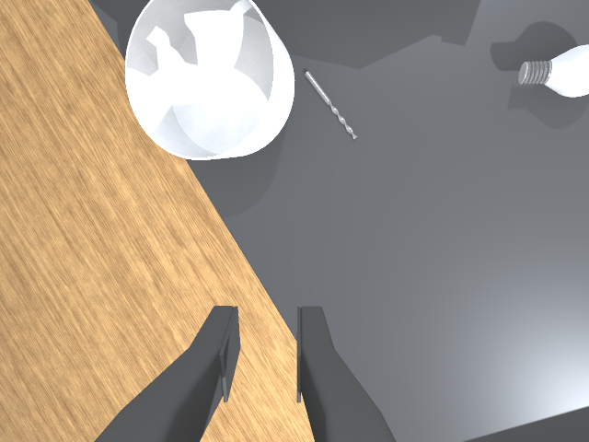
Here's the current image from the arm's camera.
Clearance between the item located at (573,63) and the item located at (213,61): 13.6 centimeters
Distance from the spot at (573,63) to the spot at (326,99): 13.5 centimeters
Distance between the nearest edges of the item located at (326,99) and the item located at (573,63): 9.6 centimeters
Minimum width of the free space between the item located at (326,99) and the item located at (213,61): 0.8 centimeters
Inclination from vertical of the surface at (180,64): 90 degrees
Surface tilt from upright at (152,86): 3 degrees
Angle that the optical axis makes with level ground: 71 degrees
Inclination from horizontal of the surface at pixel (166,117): 87 degrees
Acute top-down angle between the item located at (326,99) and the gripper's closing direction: 52 degrees
